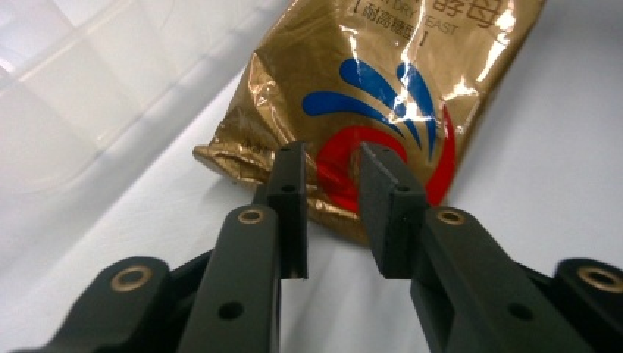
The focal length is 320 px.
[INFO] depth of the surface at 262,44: 111 mm.
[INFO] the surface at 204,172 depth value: 139 mm.
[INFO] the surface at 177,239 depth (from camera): 124 mm.
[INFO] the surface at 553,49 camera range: 178 mm.
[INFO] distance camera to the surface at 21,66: 98 mm.
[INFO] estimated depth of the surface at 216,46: 179 mm.
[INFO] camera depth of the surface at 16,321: 110 mm.
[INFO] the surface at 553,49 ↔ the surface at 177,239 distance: 218 mm.
